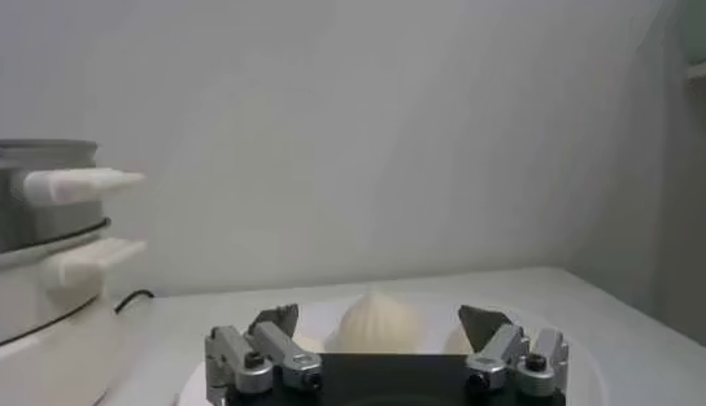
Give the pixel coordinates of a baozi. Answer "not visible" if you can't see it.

(379, 324)

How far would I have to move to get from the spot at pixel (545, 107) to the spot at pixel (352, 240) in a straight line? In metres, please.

Around 0.354 m

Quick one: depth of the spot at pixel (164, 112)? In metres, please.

Around 0.602 m

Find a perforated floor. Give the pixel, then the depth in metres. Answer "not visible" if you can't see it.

not visible

